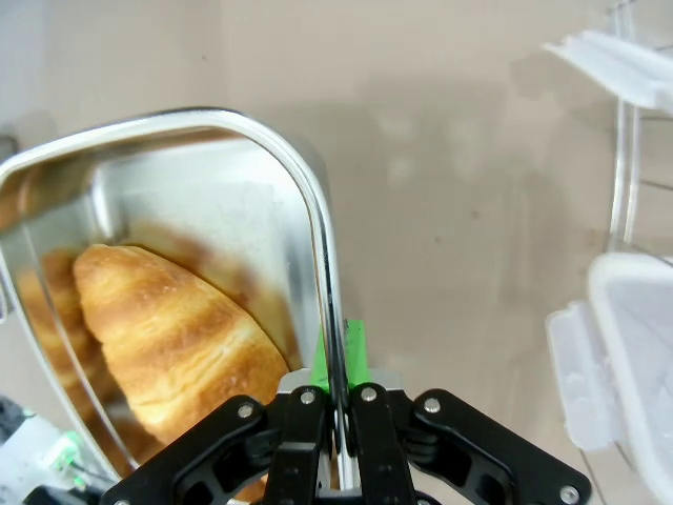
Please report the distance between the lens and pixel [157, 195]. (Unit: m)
0.178 m
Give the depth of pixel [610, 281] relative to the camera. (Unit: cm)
15.6 cm
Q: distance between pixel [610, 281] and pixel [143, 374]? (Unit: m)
0.229 m
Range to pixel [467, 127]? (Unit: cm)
19.9 cm
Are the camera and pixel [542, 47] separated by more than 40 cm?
no
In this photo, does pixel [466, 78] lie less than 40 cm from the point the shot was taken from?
yes
